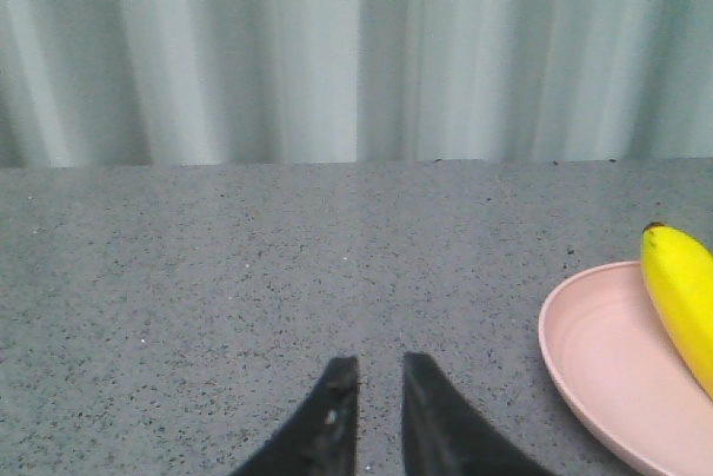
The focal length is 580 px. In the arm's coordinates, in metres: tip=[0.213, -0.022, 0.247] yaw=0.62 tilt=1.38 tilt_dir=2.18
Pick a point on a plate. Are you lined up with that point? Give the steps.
Plate: pixel (606, 367)
Spot straight below the gripper: below the image
Gap right in the image: about 0.141 m
Gap up in the image: about 0.166 m
Image right, in the arm's axes = (cos(yaw), sin(yaw)) = (cos(0.62), sin(0.62)) = (0.814, 0.581)
Image up, in the arm's axes = (-sin(yaw), cos(yaw)) = (-0.581, 0.814)
Move = gap right * image right + gap up * image up = 0.141 * (0.814, 0.581) + 0.166 * (-0.581, 0.814) = (0.018, 0.217) m
Goal = tip + move = (0.213, -0.022) + (0.018, 0.217) = (0.231, 0.195) m
Distance to move = sqrt(0.018^2 + 0.217^2) = 0.218 m
Lined up (within 0.02 m)? 0.218 >= 0.02, so no
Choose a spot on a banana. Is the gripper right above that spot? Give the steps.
Banana: pixel (705, 316)
Spot straight below the gripper: below the image
Gap right in the image: about 0.181 m
Gap up in the image: about 0.163 m
Image right, in the arm's axes = (cos(yaw), sin(yaw)) = (cos(0.62), sin(0.62)) = (0.814, 0.581)
Image up, in the arm's axes = (-sin(yaw), cos(yaw)) = (-0.581, 0.814)
Move = gap right * image right + gap up * image up = 0.181 * (0.814, 0.581) + 0.163 * (-0.581, 0.814) = (0.053, 0.238) m
Goal = tip + move = (0.213, -0.022) + (0.053, 0.238) = (0.266, 0.216) m
Distance to move = sqrt(0.053^2 + 0.238^2) = 0.244 m
Lined up (within 0.02 m)? 0.244 >= 0.02, so no
